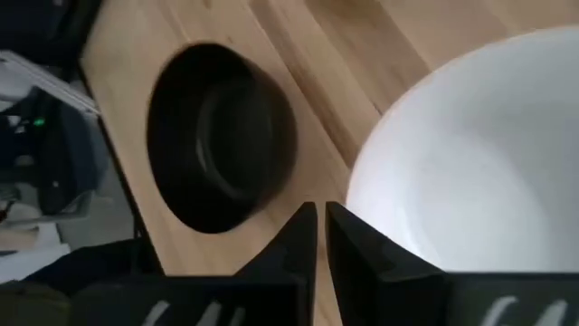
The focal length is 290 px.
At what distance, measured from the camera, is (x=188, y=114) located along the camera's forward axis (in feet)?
1.023

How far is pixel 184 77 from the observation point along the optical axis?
28.8cm

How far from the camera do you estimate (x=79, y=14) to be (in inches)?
18.47

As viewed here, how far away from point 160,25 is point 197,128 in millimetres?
162

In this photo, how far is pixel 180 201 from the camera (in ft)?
0.948

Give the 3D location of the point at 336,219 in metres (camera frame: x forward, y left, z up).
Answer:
(0.087, -0.012, -0.017)

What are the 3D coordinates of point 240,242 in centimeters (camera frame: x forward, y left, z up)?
(32.2, 6.0, -8.6)

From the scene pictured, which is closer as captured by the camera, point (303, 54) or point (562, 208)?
point (562, 208)

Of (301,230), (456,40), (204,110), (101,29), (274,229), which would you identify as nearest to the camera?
(301,230)

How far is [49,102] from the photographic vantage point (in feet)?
1.968

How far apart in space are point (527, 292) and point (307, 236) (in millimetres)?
49

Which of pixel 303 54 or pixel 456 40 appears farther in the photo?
pixel 303 54

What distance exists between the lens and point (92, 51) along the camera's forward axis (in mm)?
491

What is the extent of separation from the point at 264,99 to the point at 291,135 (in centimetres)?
5.1

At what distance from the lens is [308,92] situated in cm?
25.9

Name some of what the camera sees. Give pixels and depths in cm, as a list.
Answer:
- black bowl [222, 148]: 32.1 cm

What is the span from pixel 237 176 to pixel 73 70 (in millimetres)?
405

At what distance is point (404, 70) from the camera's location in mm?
212
